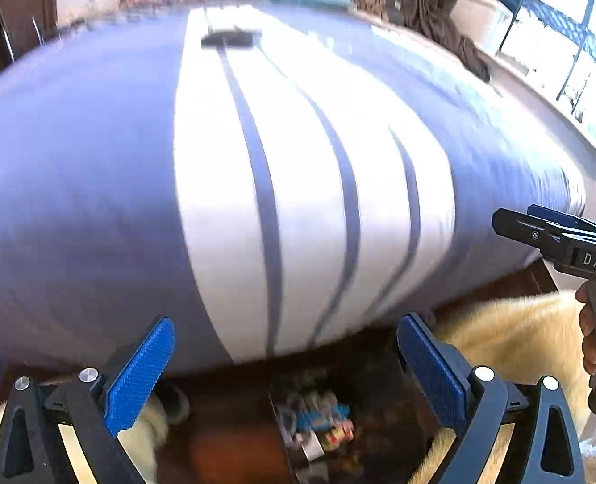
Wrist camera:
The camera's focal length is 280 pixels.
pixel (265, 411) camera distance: 18 inches
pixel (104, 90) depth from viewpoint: 7 inches
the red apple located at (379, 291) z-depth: no red apple in view
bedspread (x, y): (243, 167)
